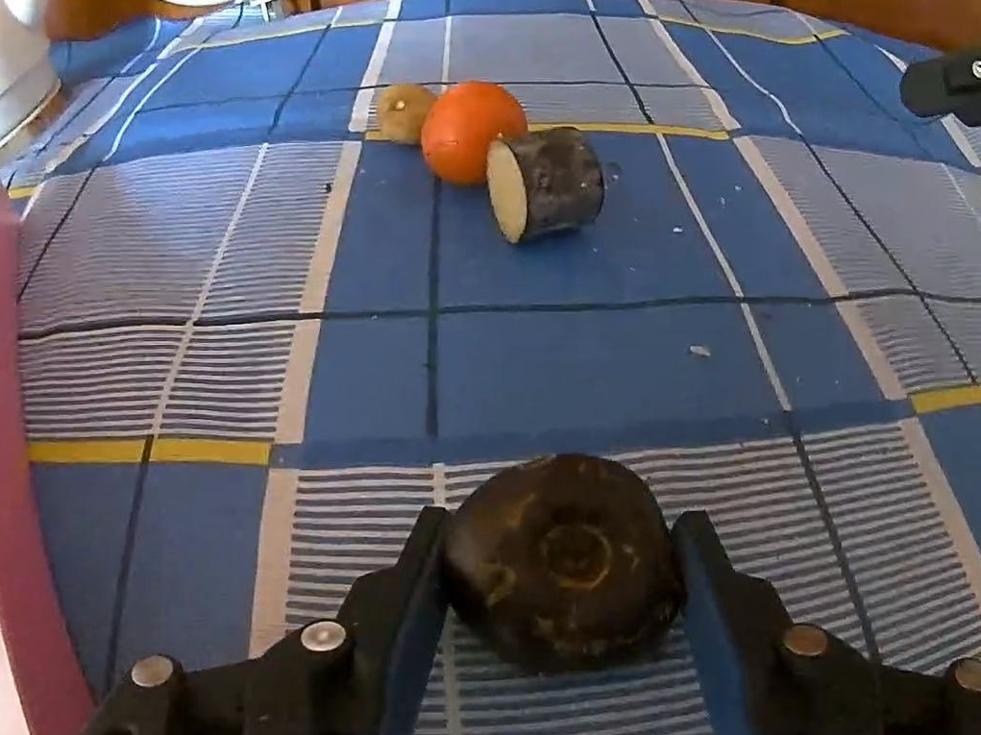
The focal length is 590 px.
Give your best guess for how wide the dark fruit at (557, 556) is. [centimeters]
4.1
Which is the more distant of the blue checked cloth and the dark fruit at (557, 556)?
blue checked cloth
